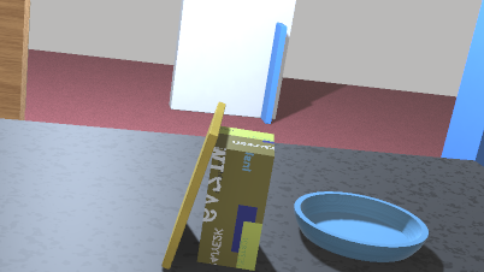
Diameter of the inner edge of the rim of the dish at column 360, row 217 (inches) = 3.8
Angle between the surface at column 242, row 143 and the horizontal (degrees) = 0
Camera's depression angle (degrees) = 16
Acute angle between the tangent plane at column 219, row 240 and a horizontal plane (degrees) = 90
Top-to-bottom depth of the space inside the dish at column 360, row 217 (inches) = 0.6
